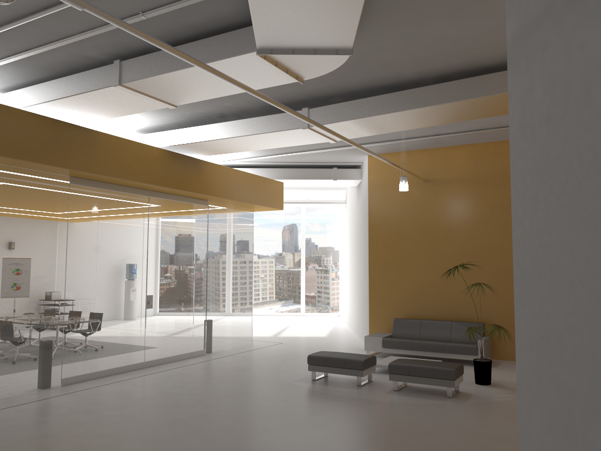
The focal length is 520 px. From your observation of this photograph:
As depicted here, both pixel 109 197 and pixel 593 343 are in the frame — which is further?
pixel 109 197

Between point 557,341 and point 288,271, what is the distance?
55.5 feet

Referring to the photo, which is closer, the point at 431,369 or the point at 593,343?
the point at 593,343

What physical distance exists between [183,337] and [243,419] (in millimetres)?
4465

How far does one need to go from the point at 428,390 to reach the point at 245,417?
2986mm

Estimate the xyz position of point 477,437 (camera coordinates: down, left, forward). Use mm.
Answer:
(2317, -1932, 5683)

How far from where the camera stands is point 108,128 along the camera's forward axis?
32.6 ft

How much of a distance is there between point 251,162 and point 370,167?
3033mm

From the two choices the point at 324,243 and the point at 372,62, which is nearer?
the point at 372,62

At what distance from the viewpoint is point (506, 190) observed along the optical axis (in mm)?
10725

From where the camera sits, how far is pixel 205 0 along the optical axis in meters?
5.21

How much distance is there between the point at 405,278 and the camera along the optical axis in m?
11.6

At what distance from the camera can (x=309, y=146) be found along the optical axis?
11438 millimetres

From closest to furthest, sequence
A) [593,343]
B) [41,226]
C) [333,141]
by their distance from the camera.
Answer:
[593,343]
[41,226]
[333,141]

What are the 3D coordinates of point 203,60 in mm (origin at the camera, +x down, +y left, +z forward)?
(-1842, 1080, 5824)

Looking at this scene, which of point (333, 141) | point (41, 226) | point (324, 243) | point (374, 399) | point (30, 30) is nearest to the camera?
point (30, 30)

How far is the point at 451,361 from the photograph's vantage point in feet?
34.0

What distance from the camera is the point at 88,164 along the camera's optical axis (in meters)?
8.04

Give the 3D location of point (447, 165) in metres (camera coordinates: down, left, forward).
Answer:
(-1.30, -3.21, 11.36)

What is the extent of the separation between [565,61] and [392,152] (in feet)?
28.8

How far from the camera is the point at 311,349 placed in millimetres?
11776

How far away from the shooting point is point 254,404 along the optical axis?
7008 millimetres

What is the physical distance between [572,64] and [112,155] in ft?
23.2
